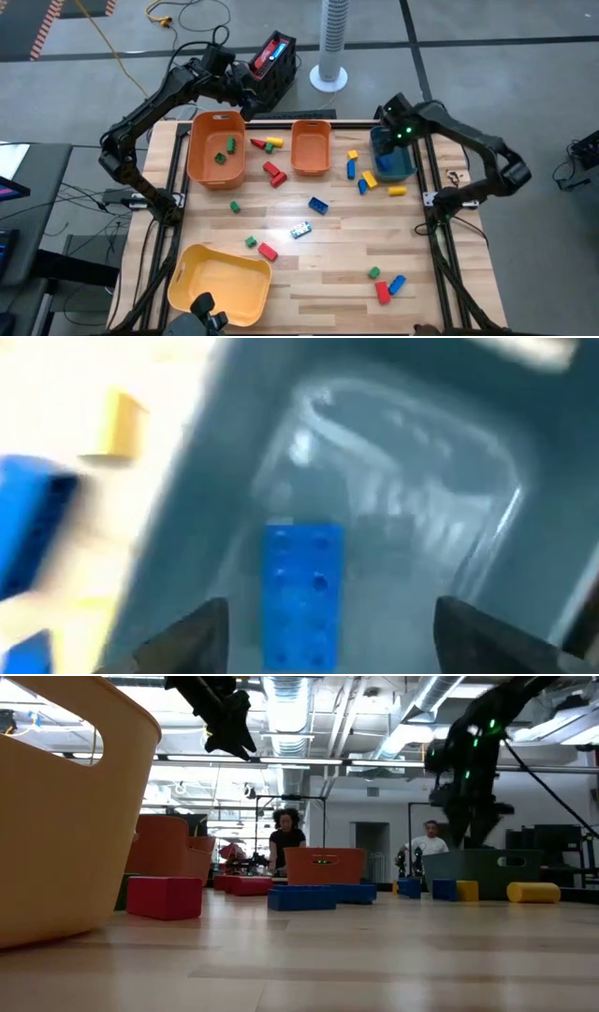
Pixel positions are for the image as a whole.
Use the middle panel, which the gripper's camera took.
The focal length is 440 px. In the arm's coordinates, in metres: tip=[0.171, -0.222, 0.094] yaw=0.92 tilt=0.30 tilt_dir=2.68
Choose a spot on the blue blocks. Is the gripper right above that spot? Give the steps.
Blue blocks: pixel (11, 548)
Going straight down, the gripper lands at: (321, 576)
Offset right in the picture: about -0.129 m
Offset up in the picture: about 0.011 m
Picture right, in the arm's axes = (cos(yaw), sin(yaw)) = (cos(0.92), sin(0.92)) = (0.606, 0.796)
Picture up, in the arm's axes = (-sin(yaw), cos(yaw)) = (-0.796, 0.606)
Move = offset right * picture right + offset up * picture up = -0.129 * (0.606, 0.796) + 0.011 * (-0.796, 0.606) = (-0.087, -0.096) m
Target = tip + move = (0.171, -0.222) + (-0.087, -0.096) = (0.084, -0.318) m
Length of the move = sqrt((-0.087)^2 + (-0.096)^2) = 0.130 m
Lined up (within 0.02 m)? 0.130 >= 0.02, so no
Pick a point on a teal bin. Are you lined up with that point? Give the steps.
Teal bin: pixel (389, 433)
Going straight down, the gripper lands at: (321, 576)
Offset right in the picture: about 0.030 m
Offset up in the picture: about 0.062 m
Picture right, in the arm's axes = (cos(yaw), sin(yaw)) = (cos(0.92), sin(0.92)) = (0.606, 0.796)
Picture up, in the arm's axes = (-sin(yaw), cos(yaw)) = (-0.796, 0.606)
Move = offset right * picture right + offset up * picture up = 0.030 * (0.606, 0.796) + 0.062 * (-0.796, 0.606) = (-0.031, 0.061) m
Target = tip + move = (0.171, -0.222) + (-0.031, 0.061) = (0.140, -0.161) m
Length of the move = sqrt((-0.031)^2 + 0.061^2) = 0.068 m
Lined up (within 0.02 m)? 0.068 >= 0.02, so no
